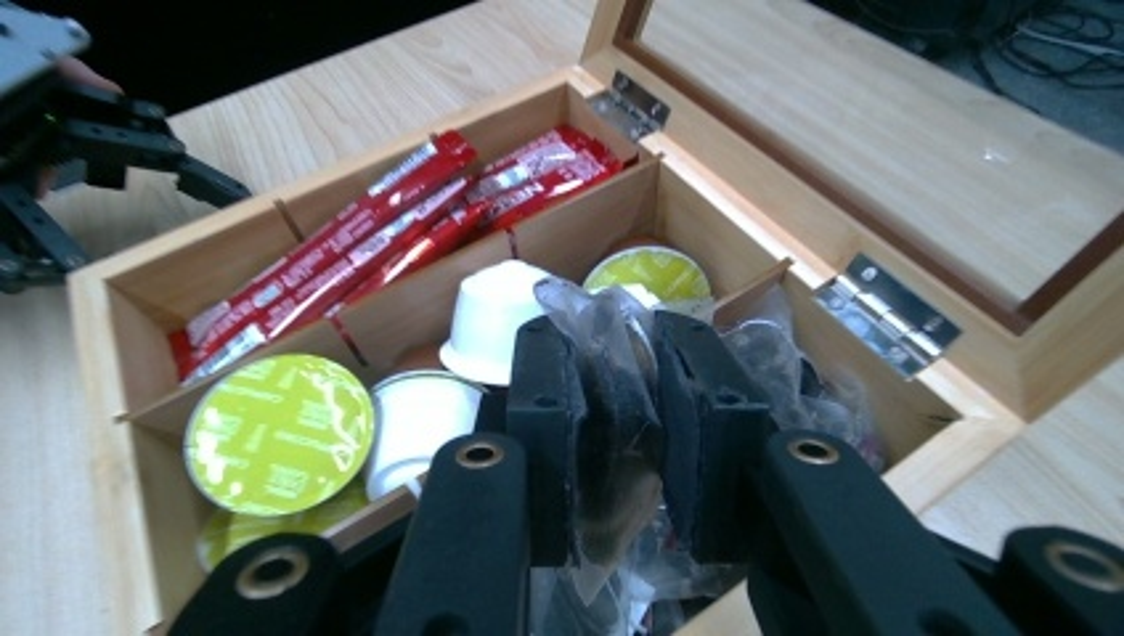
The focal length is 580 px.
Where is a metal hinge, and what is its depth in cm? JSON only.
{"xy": [884, 314], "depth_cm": 17.9}
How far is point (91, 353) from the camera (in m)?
0.193
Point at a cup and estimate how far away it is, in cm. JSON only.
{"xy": [497, 303], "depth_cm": 19.4}
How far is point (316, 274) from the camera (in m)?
0.228
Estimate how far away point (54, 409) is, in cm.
27.1
